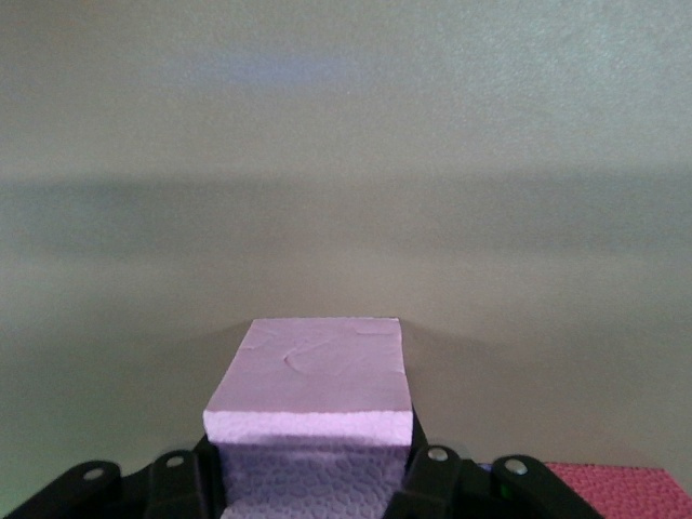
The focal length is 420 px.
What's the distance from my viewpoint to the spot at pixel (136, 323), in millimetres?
Around 179 millimetres.

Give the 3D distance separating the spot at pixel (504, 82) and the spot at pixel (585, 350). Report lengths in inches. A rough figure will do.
~4 inches

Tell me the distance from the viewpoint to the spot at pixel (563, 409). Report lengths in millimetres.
182 millimetres, roughly.

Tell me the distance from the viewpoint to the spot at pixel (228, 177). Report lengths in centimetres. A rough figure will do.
Roughly 16 centimetres.

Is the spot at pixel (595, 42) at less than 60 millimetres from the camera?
No

